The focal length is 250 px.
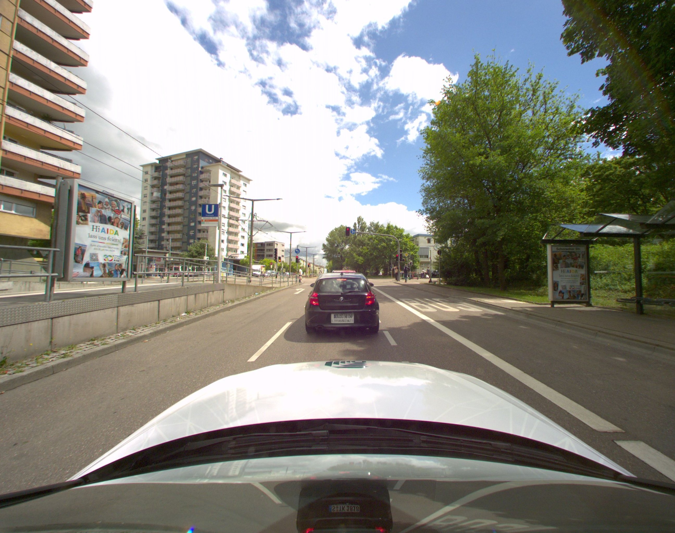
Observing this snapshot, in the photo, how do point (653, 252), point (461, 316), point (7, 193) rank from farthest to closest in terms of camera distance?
point (7, 193) > point (653, 252) > point (461, 316)

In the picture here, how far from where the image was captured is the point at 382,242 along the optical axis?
185 feet

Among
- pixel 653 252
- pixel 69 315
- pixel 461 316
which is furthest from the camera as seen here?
pixel 653 252

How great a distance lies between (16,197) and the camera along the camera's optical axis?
20.6m

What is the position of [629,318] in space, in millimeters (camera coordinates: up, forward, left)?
(-1402, 6660, -7571)

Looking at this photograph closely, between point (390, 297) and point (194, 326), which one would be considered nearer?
point (194, 326)

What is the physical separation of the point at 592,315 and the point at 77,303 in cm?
1216

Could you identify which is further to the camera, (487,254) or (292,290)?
(487,254)

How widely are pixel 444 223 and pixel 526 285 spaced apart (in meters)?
8.25

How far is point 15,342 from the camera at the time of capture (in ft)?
12.3

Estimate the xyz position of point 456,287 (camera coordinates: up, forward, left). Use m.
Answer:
(-1.51, 16.94, -7.69)

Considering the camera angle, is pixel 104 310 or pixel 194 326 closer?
pixel 104 310

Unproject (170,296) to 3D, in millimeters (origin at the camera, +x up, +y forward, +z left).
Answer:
(-870, 7075, 4807)

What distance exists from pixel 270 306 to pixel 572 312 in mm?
10207

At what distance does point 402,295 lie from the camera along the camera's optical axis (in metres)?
13.9

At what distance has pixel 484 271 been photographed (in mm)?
19233

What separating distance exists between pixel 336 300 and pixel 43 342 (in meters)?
4.91

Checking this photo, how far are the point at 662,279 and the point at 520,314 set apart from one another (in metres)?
8.48

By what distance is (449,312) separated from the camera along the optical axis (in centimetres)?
840

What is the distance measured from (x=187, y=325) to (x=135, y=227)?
8.96 feet

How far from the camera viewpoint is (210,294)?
923 centimetres

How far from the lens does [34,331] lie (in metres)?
3.99

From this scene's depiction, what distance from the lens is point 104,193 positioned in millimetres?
5210
